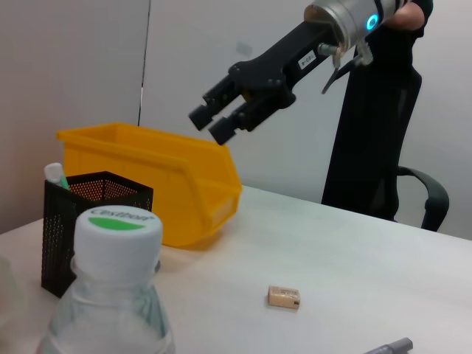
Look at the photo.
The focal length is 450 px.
- Tell me how long the tan eraser is, end to end.
- Estimated 0.033 metres.
- Give your best guess for how wide the tan eraser is.
- About 0.021 metres, judging by the image.
- Find the depth of the pen holder.
- Estimated at 0.467 metres.
